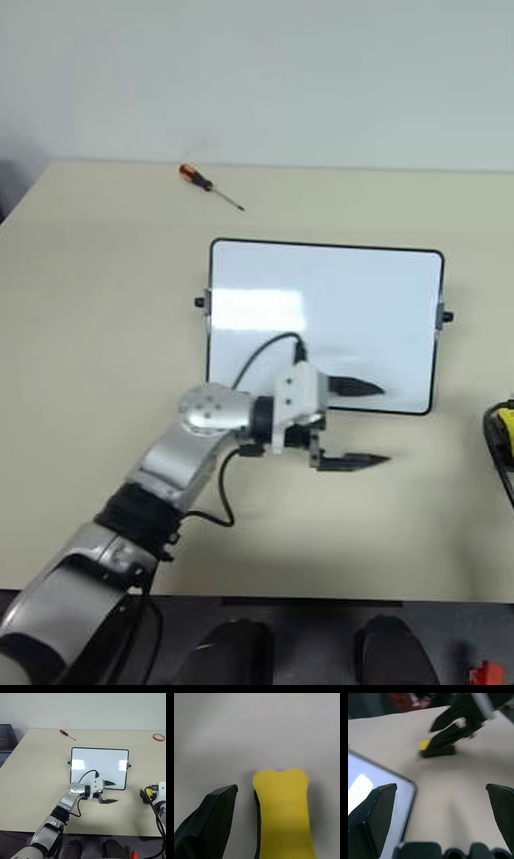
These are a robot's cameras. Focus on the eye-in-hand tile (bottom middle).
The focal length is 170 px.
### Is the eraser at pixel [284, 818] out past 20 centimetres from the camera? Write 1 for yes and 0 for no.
0

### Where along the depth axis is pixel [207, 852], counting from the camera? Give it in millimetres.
I'd say 66 millimetres.

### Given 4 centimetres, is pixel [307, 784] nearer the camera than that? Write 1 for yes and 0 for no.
0

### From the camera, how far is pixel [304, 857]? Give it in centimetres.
I'd say 8.5 centimetres.

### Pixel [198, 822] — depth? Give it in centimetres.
Looks like 6.5 centimetres.

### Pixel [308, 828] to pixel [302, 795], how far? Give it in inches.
roughly 0.8 inches

